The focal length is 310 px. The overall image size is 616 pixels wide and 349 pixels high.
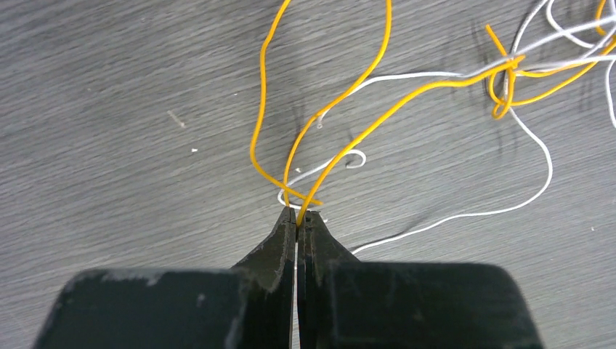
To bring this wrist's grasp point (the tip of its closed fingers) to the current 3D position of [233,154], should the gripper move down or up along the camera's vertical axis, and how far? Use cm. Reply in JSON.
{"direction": "up", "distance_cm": 2.9}

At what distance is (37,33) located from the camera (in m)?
0.133

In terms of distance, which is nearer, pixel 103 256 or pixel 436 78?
pixel 436 78

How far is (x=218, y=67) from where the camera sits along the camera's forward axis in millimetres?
146

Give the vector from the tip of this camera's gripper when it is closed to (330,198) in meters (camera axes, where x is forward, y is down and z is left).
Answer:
(0.036, -0.005, -0.016)

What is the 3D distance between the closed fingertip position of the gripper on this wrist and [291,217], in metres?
0.021

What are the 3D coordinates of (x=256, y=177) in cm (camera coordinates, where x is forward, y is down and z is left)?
(17.4, 0.1, 2.9)

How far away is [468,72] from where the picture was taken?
157 mm

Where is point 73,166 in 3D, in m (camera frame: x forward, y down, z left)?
(0.162, -0.005, 0.122)

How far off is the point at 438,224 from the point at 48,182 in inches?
8.92

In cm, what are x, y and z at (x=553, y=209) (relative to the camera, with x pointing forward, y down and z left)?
(20.4, 2.2, -16.1)

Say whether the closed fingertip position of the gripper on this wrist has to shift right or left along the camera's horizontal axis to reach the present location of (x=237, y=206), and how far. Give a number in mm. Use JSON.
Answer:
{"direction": "left", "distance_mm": 38}

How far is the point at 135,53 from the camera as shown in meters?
0.140

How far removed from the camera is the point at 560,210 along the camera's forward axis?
20.6 cm

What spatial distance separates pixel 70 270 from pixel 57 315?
0.682 feet

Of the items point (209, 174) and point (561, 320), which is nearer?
point (209, 174)

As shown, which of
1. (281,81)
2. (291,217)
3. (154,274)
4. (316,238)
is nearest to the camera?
(154,274)

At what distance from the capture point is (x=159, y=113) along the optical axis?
15.4cm

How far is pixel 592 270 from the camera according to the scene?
23.6cm

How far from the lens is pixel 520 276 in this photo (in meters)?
0.232

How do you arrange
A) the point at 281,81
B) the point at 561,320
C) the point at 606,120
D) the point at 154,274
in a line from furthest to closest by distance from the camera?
the point at 561,320
the point at 606,120
the point at 281,81
the point at 154,274

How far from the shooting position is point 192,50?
0.466 feet

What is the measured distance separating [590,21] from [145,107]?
0.220 m

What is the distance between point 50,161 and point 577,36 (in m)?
0.273

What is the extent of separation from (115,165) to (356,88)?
0.131m

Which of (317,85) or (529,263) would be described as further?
(529,263)

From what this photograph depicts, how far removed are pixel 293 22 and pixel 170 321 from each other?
138mm
